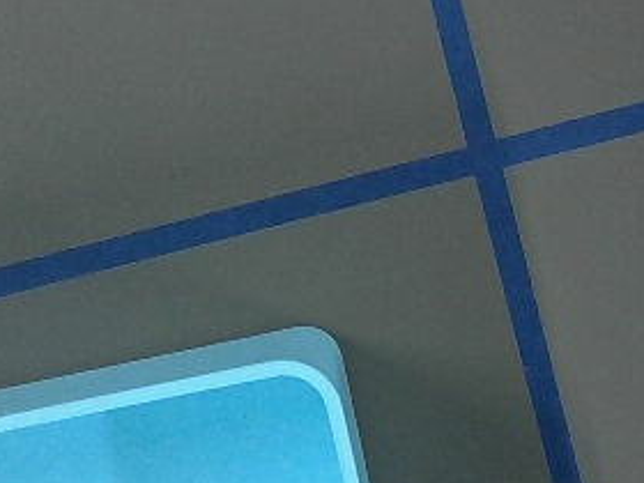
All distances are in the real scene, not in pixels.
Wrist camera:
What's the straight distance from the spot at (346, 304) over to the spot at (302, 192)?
4.2 centimetres

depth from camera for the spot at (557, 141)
36.0 centimetres

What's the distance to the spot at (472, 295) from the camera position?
36.8 centimetres

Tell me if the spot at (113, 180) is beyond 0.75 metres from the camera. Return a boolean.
false

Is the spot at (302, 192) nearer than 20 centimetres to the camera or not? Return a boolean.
false

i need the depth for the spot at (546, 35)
35.7 centimetres

